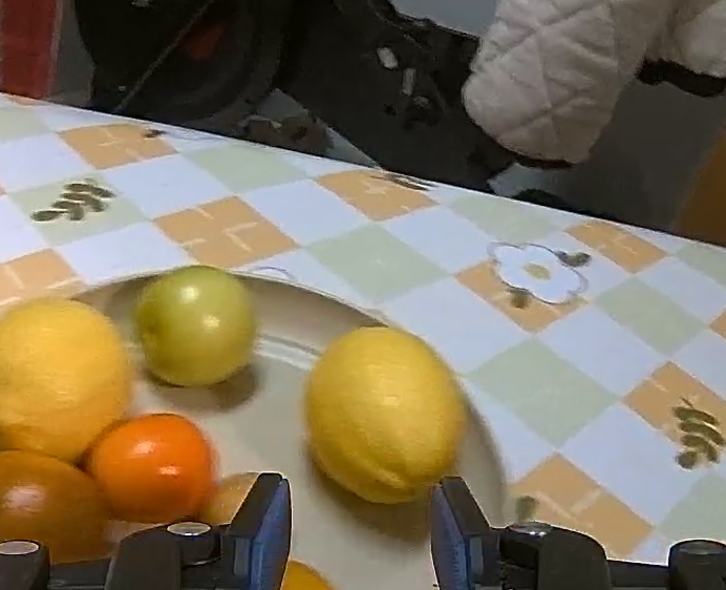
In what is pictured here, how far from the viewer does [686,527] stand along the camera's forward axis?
0.30 meters

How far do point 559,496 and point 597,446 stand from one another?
0.04m

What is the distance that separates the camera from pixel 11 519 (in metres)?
0.20

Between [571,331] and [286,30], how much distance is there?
90.2cm

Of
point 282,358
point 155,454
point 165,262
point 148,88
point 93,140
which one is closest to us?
point 155,454

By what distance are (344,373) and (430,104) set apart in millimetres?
874

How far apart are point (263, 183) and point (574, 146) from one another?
1.637ft

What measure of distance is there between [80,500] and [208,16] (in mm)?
1096

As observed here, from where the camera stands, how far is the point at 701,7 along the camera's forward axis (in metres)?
0.73

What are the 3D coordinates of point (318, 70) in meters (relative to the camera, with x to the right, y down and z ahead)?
(-0.068, -0.346, 1.180)

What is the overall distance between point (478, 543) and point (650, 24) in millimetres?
746

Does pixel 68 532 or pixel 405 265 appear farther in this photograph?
pixel 405 265

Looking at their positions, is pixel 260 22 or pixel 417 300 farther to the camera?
pixel 260 22

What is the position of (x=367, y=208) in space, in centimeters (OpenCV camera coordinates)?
(0.3, -4.9, 44.2)

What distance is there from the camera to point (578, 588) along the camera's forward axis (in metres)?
0.09

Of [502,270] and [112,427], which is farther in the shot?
[502,270]

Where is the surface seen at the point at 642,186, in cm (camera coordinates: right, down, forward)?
(46.9, -18.3, 125.4)

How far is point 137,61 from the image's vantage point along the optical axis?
49.83 inches

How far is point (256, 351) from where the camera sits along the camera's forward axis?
31.7cm

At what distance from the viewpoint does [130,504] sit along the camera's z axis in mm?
224

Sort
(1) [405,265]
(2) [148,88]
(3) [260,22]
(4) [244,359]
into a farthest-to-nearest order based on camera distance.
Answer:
1. (2) [148,88]
2. (3) [260,22]
3. (1) [405,265]
4. (4) [244,359]

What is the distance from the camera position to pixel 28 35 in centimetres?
96.8

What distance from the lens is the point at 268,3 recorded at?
44.03 inches
